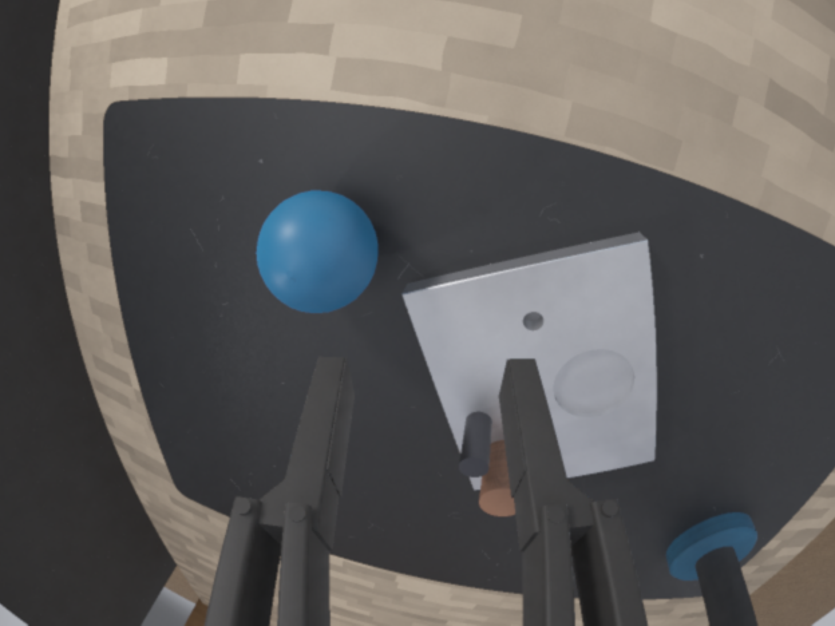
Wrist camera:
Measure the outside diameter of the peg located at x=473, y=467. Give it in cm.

1.6

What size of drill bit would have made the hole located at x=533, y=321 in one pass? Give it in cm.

1.1

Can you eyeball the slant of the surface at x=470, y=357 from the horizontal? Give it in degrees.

0

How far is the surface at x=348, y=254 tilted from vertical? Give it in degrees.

37

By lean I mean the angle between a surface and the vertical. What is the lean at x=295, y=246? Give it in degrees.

67

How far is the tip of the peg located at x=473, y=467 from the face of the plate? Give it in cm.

3.7

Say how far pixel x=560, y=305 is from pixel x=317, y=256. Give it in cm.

11.4

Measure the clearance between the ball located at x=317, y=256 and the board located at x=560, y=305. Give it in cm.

1.8

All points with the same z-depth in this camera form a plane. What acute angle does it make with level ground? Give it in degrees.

29

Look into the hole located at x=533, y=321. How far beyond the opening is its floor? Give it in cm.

1.1

